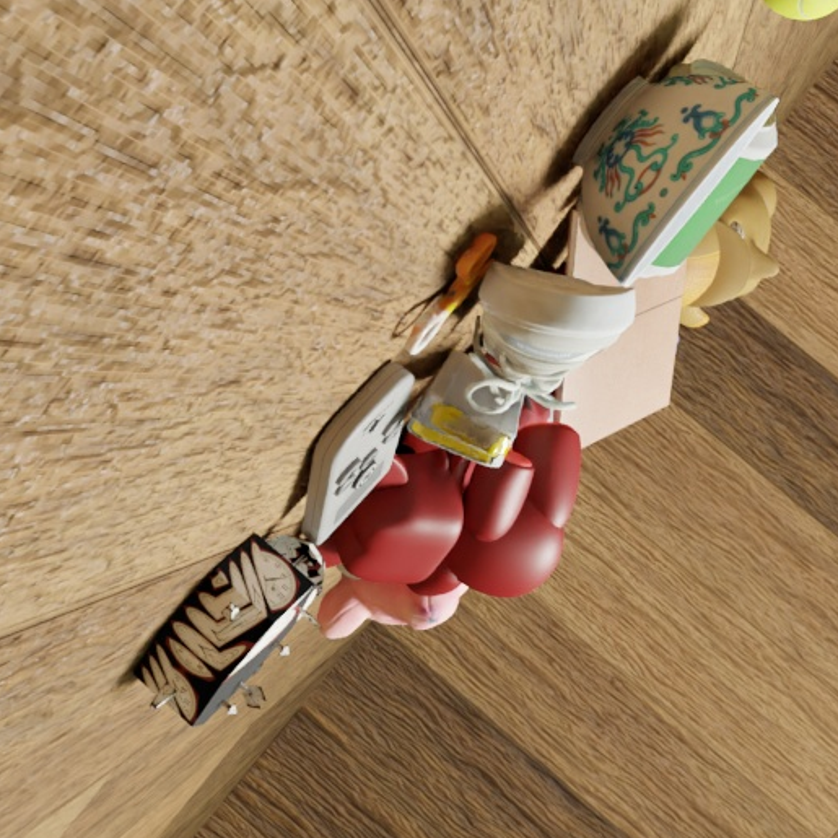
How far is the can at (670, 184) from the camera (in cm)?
102.1
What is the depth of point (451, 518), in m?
1.01
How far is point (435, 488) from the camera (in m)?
1.16
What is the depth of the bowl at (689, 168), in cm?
89.9
